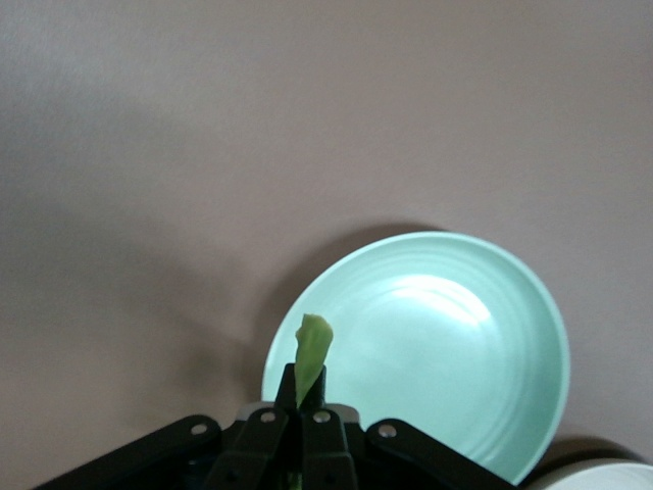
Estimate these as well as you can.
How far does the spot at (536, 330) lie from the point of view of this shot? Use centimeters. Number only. 26.0
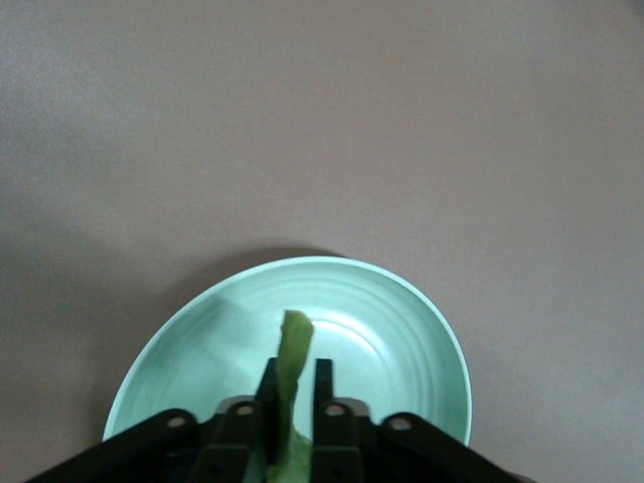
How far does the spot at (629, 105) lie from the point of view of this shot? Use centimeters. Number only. 29.1
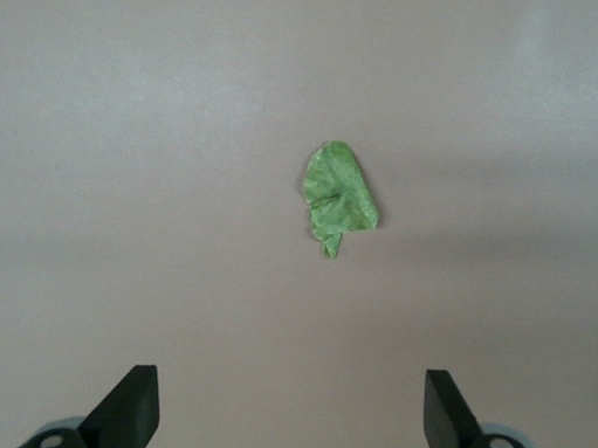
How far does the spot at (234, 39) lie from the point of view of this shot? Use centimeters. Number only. 52.6
